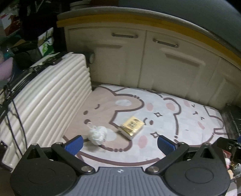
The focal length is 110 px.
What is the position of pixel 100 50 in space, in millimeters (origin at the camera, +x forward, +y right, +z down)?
(451, -90, -266)

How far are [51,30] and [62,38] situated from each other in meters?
0.079

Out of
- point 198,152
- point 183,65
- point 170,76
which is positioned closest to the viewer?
point 198,152

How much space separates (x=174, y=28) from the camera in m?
0.289

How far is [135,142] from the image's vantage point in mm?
349

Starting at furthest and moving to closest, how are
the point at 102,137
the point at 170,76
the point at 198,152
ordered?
1. the point at 170,76
2. the point at 102,137
3. the point at 198,152

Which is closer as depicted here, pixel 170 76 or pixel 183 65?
pixel 183 65

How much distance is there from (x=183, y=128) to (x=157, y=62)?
0.295 m

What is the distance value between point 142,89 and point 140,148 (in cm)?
31.0

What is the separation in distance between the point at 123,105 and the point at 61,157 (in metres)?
0.406

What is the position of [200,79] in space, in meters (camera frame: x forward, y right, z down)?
(0.426, 0.382, -0.147)

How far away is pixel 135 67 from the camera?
1.586 ft

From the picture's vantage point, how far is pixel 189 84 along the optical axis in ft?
1.513

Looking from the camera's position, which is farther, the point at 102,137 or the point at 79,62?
the point at 79,62

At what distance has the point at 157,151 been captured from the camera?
0.328m

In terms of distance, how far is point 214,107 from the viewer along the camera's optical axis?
0.497 m

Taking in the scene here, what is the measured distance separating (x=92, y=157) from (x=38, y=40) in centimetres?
51.3

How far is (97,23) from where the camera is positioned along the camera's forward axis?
343mm

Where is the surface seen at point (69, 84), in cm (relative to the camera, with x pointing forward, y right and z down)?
(34.9, -17.4, -8.6)

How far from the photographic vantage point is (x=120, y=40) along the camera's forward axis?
0.400 m

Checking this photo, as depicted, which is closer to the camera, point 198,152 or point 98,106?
point 198,152

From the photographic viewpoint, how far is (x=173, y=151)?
80 mm

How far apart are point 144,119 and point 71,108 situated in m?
0.276
